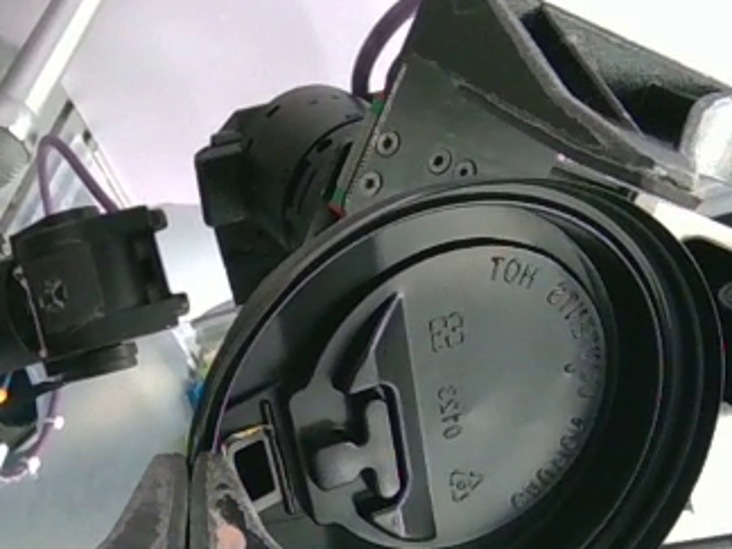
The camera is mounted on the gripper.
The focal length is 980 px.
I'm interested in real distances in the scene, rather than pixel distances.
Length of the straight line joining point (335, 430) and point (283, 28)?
It comes to 25.4 in.
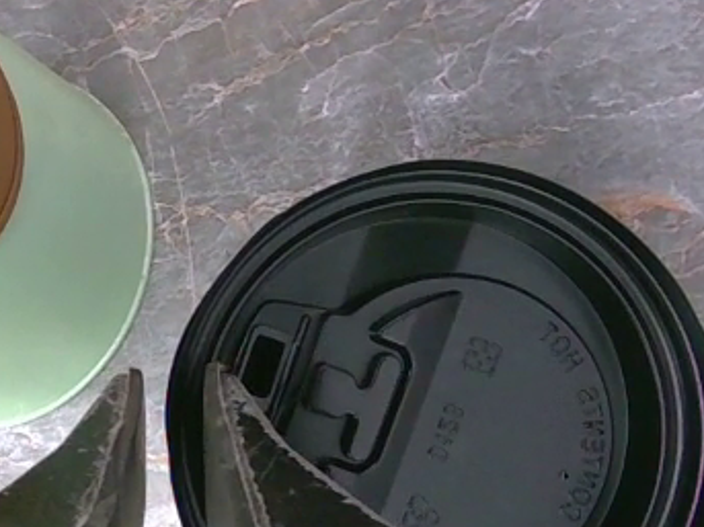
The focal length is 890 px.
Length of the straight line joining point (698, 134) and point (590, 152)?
It comes to 0.9 in.
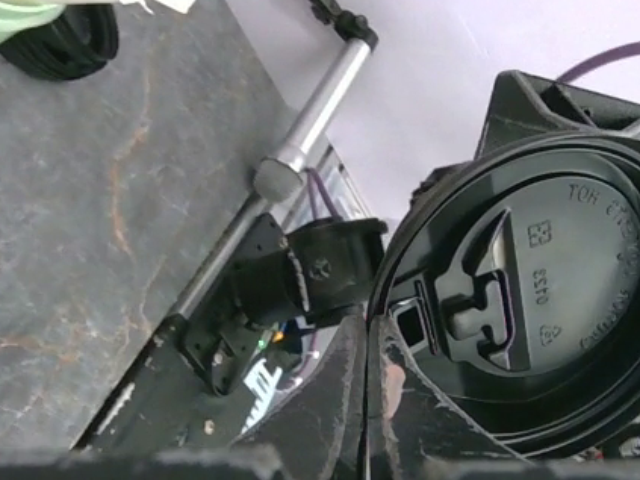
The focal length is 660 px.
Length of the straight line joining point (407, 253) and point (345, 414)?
It comes to 2.8 in.
